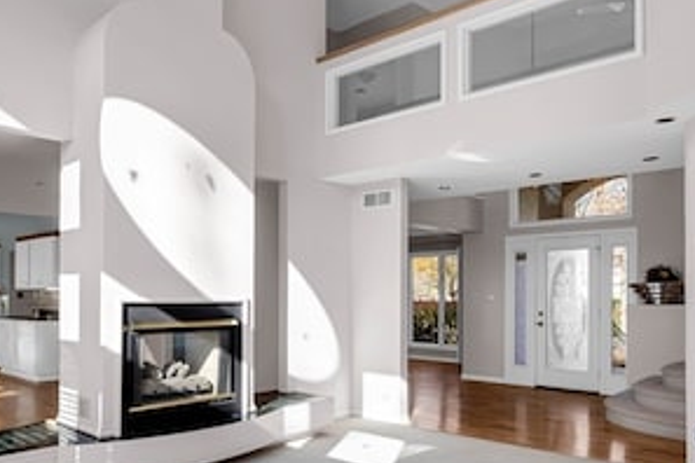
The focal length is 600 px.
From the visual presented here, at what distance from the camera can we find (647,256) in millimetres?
7596

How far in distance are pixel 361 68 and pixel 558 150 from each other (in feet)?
6.64

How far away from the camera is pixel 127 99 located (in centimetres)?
415

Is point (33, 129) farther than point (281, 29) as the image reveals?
No

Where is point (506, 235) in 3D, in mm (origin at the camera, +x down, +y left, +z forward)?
(100, -2232, 8997)

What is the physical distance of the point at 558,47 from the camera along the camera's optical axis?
4813 mm

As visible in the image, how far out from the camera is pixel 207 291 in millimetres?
4492

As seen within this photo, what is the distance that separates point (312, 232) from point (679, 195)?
174 inches

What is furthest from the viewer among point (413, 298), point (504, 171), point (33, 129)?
point (413, 298)

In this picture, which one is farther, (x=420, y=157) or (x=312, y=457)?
(x=420, y=157)

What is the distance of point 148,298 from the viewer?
4098mm

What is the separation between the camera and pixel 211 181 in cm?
462

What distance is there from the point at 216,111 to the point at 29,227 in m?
6.38

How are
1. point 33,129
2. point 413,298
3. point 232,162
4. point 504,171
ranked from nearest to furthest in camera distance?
point 33,129
point 232,162
point 504,171
point 413,298

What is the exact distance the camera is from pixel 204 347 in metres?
4.52

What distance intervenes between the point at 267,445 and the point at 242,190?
6.89 ft

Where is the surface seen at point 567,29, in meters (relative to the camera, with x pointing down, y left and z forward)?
(-1.46, -1.58, 4.77)

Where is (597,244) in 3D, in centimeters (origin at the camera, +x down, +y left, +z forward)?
(21, -314, 808)

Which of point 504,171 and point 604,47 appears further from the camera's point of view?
point 504,171

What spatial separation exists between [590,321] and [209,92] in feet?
19.1

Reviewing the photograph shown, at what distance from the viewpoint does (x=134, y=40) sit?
423 cm

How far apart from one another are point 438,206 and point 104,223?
589 centimetres

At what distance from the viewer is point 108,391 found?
379 centimetres
